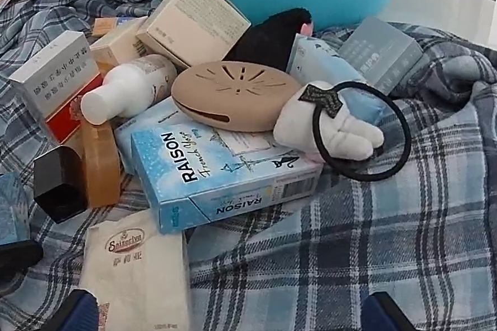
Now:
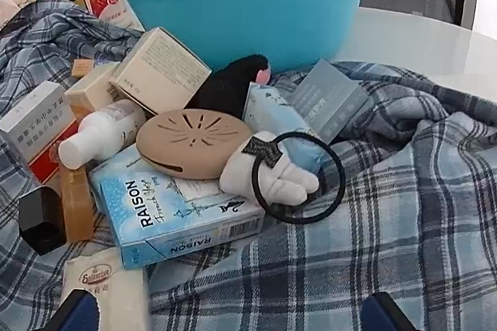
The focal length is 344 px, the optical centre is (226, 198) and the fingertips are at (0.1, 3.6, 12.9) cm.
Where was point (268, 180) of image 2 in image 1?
[329, 131]
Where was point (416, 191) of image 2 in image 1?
[482, 151]
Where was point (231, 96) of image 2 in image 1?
[274, 48]
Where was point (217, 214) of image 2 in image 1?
[270, 170]
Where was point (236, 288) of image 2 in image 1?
[291, 256]
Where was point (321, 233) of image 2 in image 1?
[388, 193]
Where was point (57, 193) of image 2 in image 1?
[78, 154]
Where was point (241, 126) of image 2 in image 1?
[287, 78]
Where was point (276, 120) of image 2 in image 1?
[329, 71]
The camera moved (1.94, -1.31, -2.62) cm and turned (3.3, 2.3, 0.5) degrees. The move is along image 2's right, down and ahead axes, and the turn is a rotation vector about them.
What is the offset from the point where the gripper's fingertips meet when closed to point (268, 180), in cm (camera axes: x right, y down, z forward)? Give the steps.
Same point in image 1: (329, 131)
Lens distortion: too large to triangulate
Estimated depth: about 18.2 cm
Right of the camera = (x - centre x) * depth / focal length = (268 - 226) * 18.2 / 344 = 2.2 cm
Down from the camera = (y - centre y) * depth / focal length = (180 - 198) * 18.2 / 344 = -1.0 cm
From the fingertips = (right, down, depth) - fingertips = (2.2, -1.0, 18.2) - (0.1, 3.6, 12.9) = (2.1, -4.6, 5.3) cm
Would the fingertips close on that exact spot? no
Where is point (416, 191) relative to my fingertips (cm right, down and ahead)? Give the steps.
Same point in image 1: (482, 151)
Lens distortion: too large to triangulate
Estimated depth: about 17.4 cm
Right of the camera: about 10.9 cm
Down from the camera: about -0.4 cm
From the fingertips = (right, down, depth) - fingertips = (10.9, -0.4, 17.4) - (0.1, 3.6, 12.9) = (10.8, -4.0, 4.5) cm
Would the fingertips close on that exact spot? no
